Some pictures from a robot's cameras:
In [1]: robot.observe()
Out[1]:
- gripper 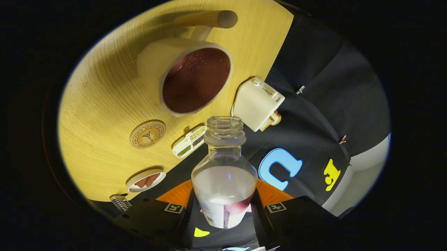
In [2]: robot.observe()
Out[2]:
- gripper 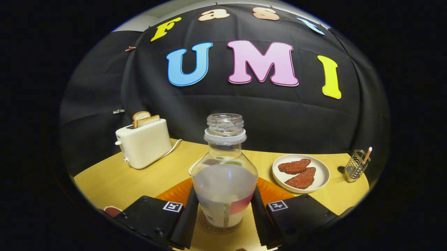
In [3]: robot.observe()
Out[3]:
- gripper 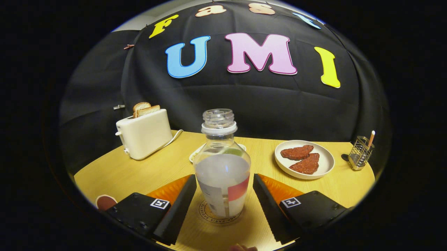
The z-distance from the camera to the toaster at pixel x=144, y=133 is 322 mm.
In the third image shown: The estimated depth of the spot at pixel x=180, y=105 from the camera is 593 mm.
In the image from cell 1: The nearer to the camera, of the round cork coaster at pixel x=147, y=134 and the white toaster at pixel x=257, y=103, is the round cork coaster.
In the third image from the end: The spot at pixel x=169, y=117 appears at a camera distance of 232 mm.
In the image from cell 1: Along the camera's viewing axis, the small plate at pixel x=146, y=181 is 300 mm out.
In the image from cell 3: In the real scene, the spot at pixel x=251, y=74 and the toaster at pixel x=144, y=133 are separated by 514 mm, point to point.
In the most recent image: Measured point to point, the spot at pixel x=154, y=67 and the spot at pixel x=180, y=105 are 396 mm apart.
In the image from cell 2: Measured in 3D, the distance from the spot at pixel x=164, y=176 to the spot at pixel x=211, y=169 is 291 mm.
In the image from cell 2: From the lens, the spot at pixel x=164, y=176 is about 285 mm away.
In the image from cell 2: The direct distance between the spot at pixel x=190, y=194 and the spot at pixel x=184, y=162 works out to 303 mm.
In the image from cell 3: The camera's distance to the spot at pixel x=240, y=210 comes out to 135 mm.
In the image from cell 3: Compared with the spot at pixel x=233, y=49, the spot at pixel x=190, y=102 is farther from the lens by 155 mm.
